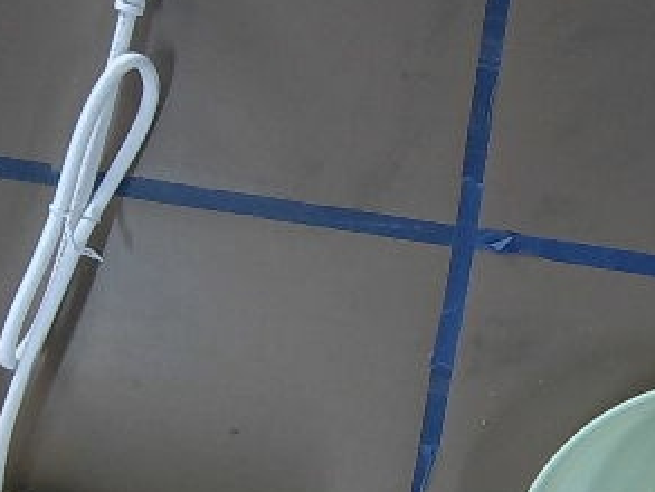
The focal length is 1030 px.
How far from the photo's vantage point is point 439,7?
0.451 meters

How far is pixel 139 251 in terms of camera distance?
490mm

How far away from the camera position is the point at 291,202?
0.475 meters

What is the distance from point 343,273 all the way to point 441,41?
113 mm

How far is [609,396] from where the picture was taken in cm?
46.7

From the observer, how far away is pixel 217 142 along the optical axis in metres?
0.476

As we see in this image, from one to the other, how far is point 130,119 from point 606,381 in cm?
24.6

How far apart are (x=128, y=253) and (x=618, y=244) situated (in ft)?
0.735

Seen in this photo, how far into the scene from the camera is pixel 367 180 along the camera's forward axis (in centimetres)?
46.8

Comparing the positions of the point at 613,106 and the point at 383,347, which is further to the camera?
the point at 383,347

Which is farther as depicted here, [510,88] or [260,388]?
[260,388]

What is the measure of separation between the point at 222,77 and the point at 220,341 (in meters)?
0.121

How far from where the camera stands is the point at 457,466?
1.588ft

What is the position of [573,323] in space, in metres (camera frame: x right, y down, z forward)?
(0.112, 0.035, 0.464)

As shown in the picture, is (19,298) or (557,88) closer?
(557,88)

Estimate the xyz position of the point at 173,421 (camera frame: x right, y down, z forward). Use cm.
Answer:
(-7.2, 8.4, 50.1)

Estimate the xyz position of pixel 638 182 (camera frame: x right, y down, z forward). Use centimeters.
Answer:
(13.8, -2.9, 44.9)

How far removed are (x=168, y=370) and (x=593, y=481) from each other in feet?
0.674

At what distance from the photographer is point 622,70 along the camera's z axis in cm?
44.3

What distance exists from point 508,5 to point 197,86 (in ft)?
0.465

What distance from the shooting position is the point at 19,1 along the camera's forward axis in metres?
0.479
